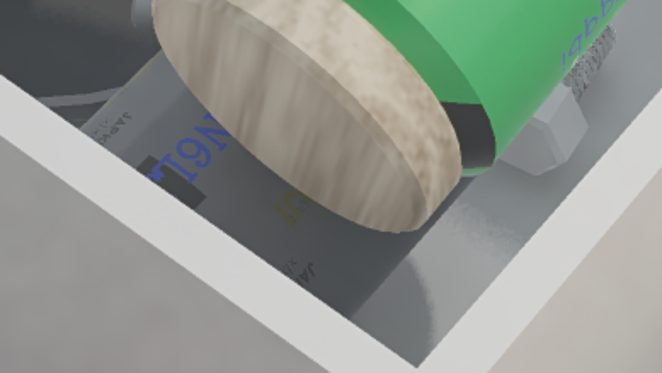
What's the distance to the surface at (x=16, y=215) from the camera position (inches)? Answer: 14.5
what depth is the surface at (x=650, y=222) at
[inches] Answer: 14.3
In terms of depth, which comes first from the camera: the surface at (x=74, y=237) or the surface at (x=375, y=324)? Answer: surface at (x=74, y=237)
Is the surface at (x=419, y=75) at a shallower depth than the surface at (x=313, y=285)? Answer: yes
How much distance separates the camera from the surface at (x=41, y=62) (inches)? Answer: 21.8
